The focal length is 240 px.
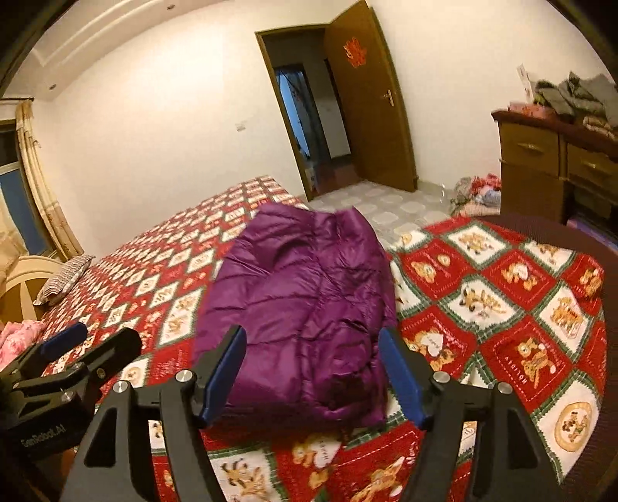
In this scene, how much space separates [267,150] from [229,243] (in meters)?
1.93

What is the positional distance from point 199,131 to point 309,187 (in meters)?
1.34

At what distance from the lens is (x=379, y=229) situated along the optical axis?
5.491 feet

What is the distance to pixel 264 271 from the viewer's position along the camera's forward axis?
312 millimetres

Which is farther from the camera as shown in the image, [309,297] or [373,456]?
[309,297]

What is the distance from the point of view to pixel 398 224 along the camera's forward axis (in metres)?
1.66

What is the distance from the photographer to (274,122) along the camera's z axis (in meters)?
2.08

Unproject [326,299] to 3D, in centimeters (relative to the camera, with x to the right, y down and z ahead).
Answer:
(1.4, 3.2, 23.0)

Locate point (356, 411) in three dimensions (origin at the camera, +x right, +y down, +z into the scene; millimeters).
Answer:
(32, 105, 145)

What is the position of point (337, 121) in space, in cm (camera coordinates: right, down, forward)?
(46.3, -260.0, 369.9)

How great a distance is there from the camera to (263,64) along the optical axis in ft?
5.66

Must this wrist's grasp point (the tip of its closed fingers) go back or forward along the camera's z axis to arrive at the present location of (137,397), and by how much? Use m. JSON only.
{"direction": "back", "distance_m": 0.068}

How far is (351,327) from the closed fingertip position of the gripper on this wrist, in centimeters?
6.3

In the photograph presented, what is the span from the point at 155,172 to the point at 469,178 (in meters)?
2.73

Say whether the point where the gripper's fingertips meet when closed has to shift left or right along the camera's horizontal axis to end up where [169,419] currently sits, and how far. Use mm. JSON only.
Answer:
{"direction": "left", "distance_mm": 45}

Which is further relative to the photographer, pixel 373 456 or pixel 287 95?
pixel 287 95

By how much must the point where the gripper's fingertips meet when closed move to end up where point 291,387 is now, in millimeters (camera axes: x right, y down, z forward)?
(-15, 47, 19)

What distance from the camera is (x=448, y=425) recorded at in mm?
51

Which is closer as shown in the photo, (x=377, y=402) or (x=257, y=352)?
(x=377, y=402)

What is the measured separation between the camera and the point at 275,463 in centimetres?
15.8

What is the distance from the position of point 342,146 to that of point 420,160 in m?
2.42

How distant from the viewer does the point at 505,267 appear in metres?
0.25

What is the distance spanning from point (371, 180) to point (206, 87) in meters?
2.17

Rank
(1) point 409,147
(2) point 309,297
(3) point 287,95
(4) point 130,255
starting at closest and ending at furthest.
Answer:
(2) point 309,297
(4) point 130,255
(1) point 409,147
(3) point 287,95

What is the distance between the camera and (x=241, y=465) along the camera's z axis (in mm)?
163

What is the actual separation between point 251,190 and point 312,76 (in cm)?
356.8

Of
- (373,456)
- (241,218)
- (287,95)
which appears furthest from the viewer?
(287,95)
